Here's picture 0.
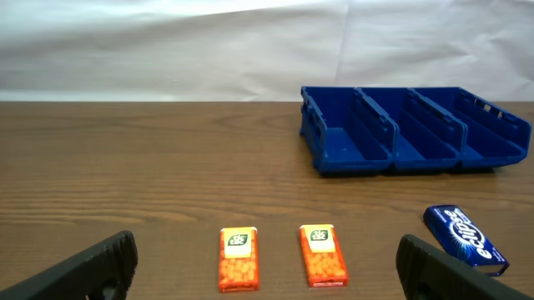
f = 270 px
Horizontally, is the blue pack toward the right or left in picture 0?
Right.
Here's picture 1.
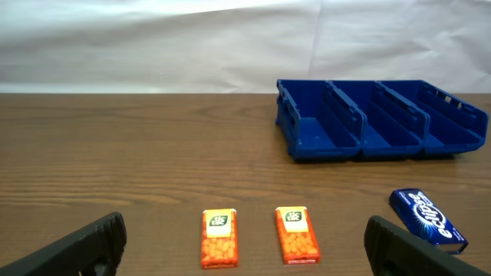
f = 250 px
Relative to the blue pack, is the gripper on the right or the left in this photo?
Left.
